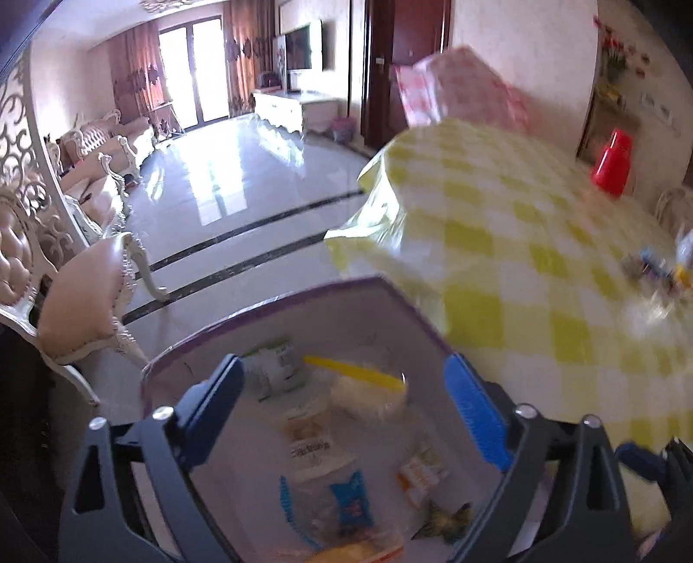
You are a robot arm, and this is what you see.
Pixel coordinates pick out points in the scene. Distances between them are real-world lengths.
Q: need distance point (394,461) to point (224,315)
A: My estimate is 112.4 cm.
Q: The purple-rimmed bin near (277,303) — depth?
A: That's 23.1 cm.
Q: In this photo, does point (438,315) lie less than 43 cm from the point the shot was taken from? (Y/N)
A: Y
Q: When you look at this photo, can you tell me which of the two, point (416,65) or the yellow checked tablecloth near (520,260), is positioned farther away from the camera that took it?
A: Point (416,65).
